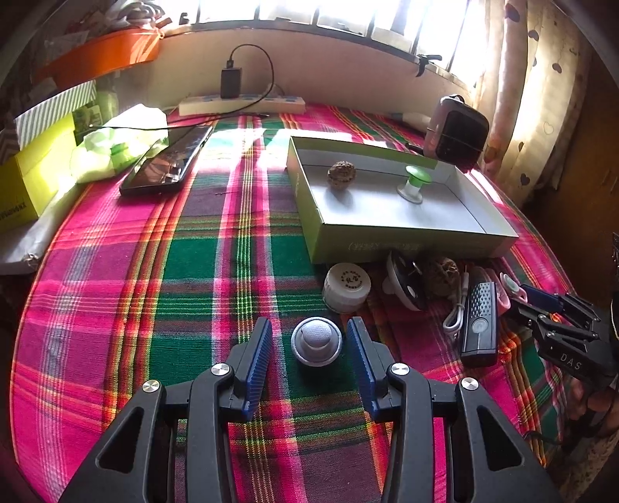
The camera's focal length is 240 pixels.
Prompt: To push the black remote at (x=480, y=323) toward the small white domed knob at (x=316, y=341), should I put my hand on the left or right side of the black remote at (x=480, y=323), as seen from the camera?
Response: Right.

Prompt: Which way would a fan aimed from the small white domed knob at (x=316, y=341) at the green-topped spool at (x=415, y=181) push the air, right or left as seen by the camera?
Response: Right.

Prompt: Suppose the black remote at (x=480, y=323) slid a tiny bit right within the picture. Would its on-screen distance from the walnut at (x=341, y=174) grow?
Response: Yes.

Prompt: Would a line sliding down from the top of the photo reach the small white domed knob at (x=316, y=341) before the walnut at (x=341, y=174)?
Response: No.

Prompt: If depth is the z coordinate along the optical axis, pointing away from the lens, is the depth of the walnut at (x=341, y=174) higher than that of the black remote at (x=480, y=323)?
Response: Yes.

